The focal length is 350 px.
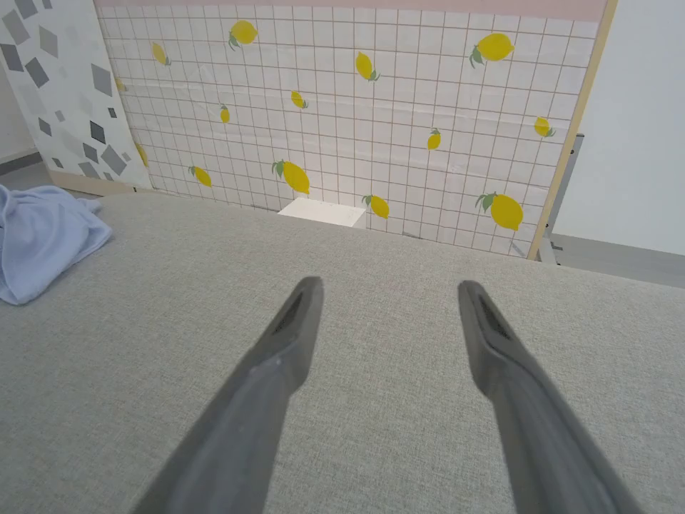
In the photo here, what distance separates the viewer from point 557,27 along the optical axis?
0.630m

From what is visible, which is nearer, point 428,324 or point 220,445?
point 220,445

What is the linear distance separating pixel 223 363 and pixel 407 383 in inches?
5.39

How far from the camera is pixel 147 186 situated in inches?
51.27

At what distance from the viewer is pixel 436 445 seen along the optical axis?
213 millimetres

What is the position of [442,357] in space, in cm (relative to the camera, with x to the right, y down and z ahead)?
(7.9, 7.9, 27.0)

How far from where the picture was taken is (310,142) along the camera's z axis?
0.968m

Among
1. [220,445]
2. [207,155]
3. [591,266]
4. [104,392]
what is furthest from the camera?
[207,155]

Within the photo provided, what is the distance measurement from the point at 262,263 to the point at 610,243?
41.35 inches

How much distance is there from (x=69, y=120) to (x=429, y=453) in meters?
1.564

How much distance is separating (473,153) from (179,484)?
2.869ft

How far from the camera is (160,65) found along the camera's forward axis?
101.9 cm

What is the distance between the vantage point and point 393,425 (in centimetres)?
22.6

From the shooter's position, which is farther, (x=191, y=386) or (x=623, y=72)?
(x=623, y=72)

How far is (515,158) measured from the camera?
77.8 cm

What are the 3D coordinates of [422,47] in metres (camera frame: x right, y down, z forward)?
(0.173, -0.455, 0.744)

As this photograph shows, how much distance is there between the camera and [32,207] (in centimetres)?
38.5

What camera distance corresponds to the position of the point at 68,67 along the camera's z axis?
1.142 metres

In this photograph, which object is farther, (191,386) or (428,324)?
(428,324)

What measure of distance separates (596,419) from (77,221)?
1.709 feet

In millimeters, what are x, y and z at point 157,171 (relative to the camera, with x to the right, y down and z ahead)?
(-625, -290, 1248)

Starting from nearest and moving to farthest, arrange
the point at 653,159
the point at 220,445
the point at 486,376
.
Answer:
the point at 220,445 → the point at 486,376 → the point at 653,159

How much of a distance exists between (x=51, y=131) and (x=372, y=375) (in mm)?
1621
